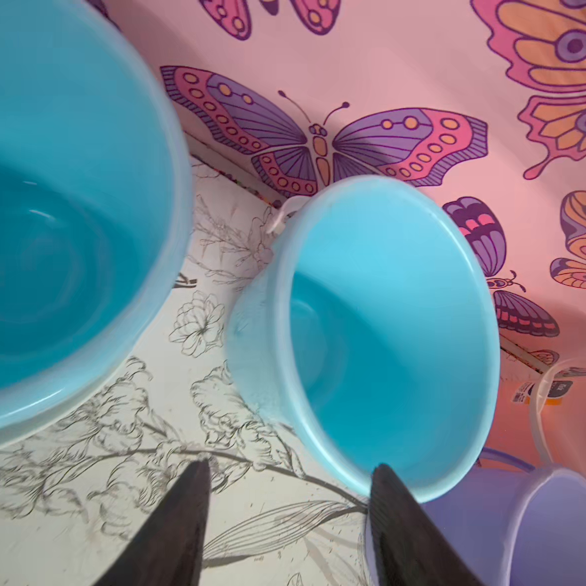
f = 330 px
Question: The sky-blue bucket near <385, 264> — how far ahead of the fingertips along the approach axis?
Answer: Roughly 0.242 m.

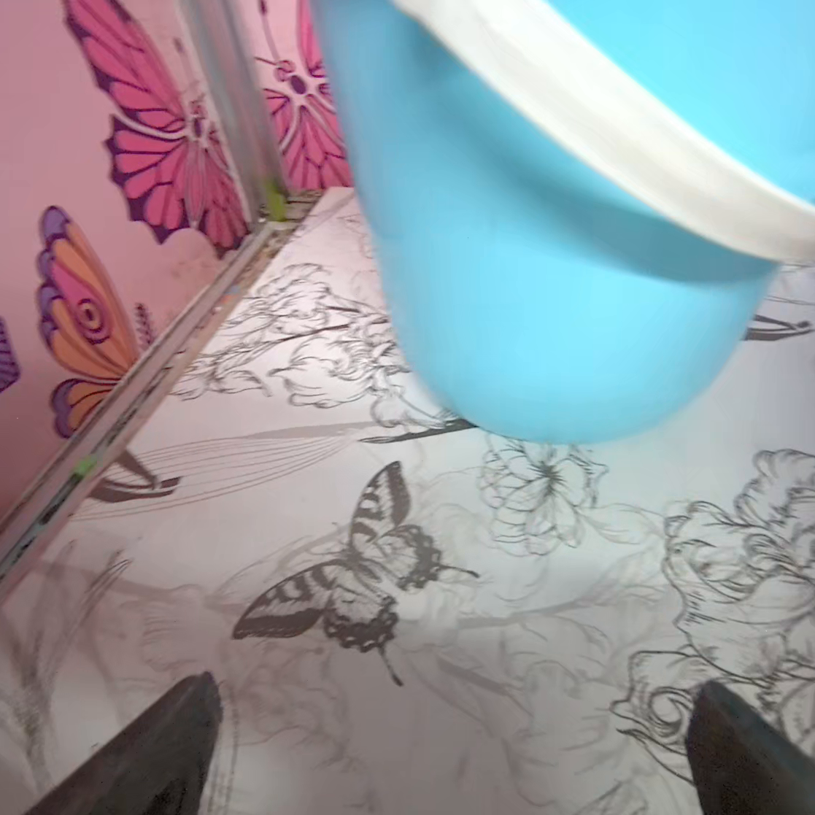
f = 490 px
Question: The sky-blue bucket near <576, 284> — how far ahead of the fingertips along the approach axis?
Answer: Roughly 0.082 m.

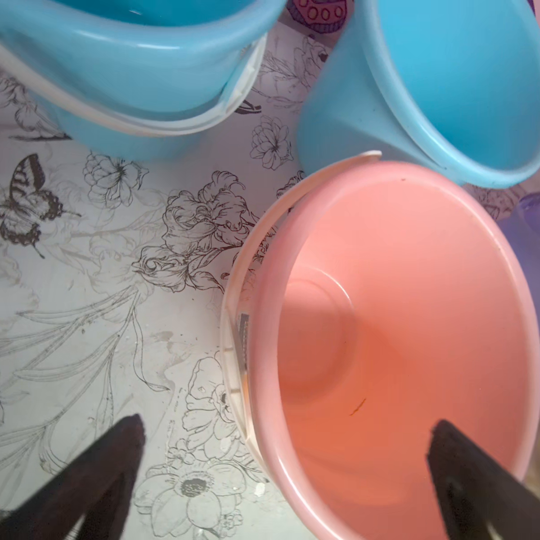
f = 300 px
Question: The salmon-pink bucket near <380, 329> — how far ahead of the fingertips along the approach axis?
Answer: Roughly 0.181 m.

